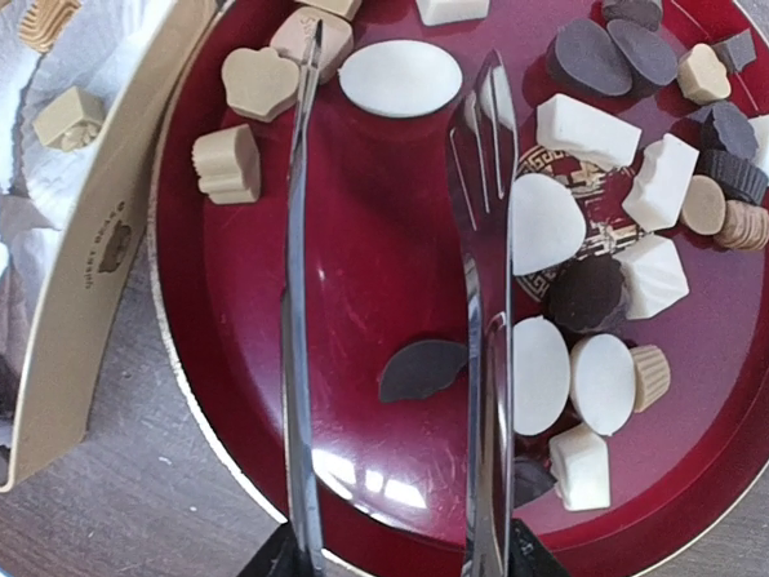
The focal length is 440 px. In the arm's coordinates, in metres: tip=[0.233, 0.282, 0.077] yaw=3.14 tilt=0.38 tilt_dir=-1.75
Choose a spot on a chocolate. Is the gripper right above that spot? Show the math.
Chocolate: pixel (585, 61)
Spot straight below the gripper: (389, 448)
Gap right in the picture ≈ 0.074 m
Gap up in the picture ≈ 0.140 m
Picture right, in the arm's axes = (cos(yaw), sin(yaw)) = (cos(3.14), sin(3.14)) = (-1.000, 0.002)
Picture up, in the arm's axes = (-sin(yaw), cos(yaw)) = (-0.002, -1.000)
Move = gap right × picture right + gap up × picture up = 0.074 × (-1.000, 0.002) + 0.140 × (-0.002, -1.000) = (-0.074, -0.140) m
Target = tip + move = (0.233, 0.282) + (-0.074, -0.140) = (0.159, 0.142) m
Length of the move = √((-0.074)² + (-0.140)²) = 0.158 m
Lined up (within 0.02 m)? 0.158 ≥ 0.02, so no
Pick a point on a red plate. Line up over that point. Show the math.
Red plate: pixel (383, 254)
Spot straight below the gripper: (389, 448)
Gap right in the picture ≈ 0.000 m
Gap up in the picture ≈ 0.070 m
Picture right, in the arm's axes = (cos(yaw), sin(yaw)) = (cos(3.14), sin(3.14)) = (-1.000, 0.002)
Picture up, in the arm's axes = (-sin(yaw), cos(yaw)) = (-0.002, -1.000)
Move = gap right × picture right + gap up × picture up = 0.000 × (-1.000, 0.002) + 0.070 × (-0.002, -1.000) = (0.000, -0.070) m
Target = tip + move = (0.233, 0.282) + (0.000, -0.070) = (0.233, 0.212) m
Length of the move = √(0.000² + (-0.070)²) = 0.070 m
Already lined up (within 0.02 m)? 0.070 ≥ 0.02, so no
